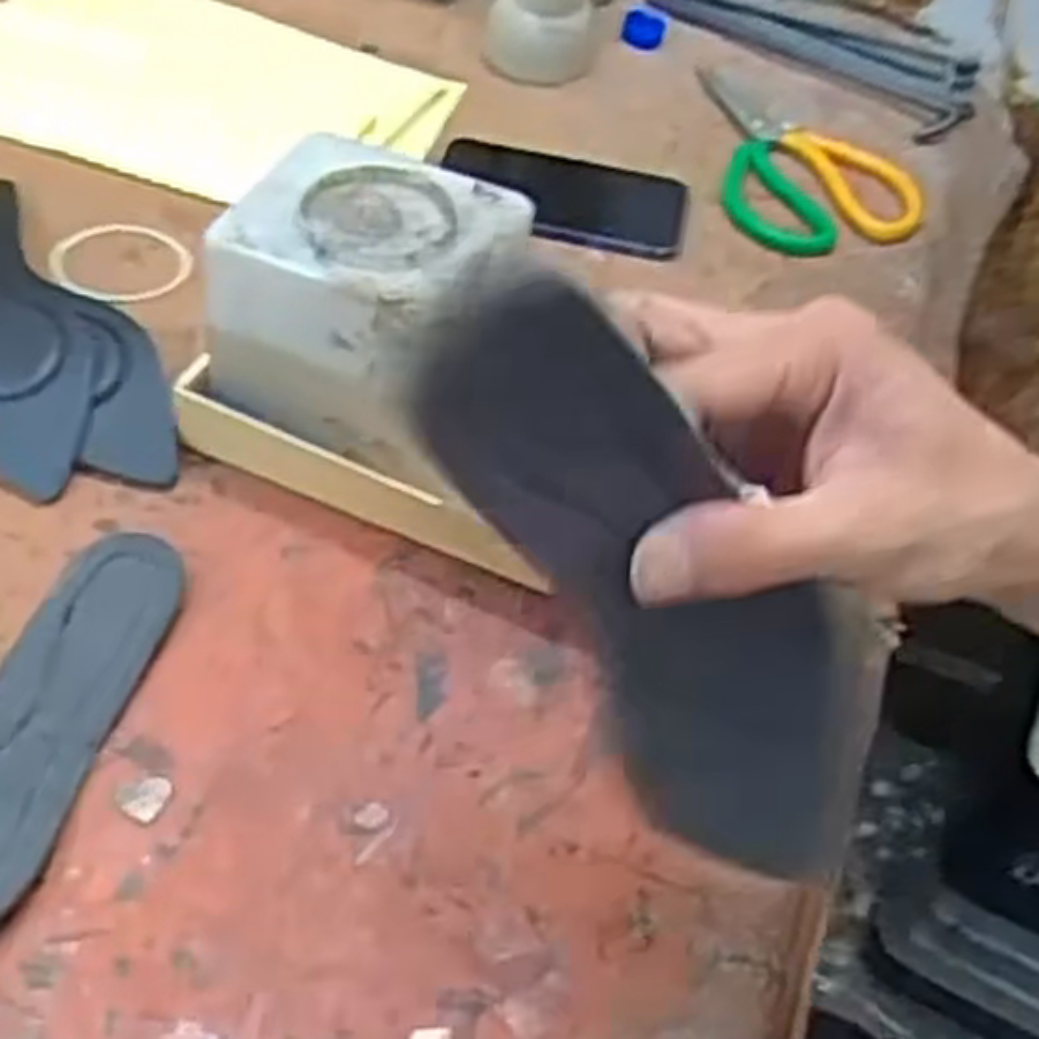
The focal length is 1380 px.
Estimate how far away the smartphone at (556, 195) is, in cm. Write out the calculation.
Edges: (440, 164), (686, 213)
Physical size parallel to the image plane ≈ 14.4 cm
Apparent size = √((686 - 440)² + (213 - 164)²) = 251 px
Distance from the camera = focal length · physical size / apparent size = 1380 · 14.4 / 251 = 79.2 cm
